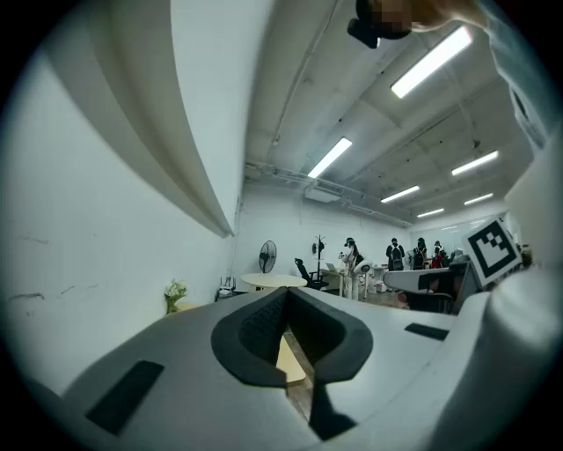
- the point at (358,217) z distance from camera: 185.9 in
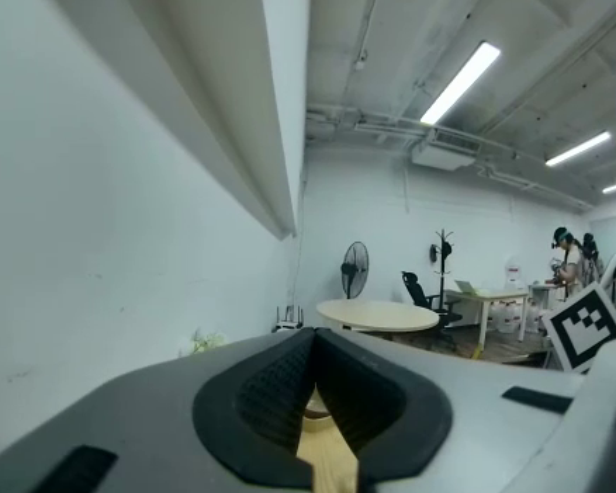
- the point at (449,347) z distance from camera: 98.7 in
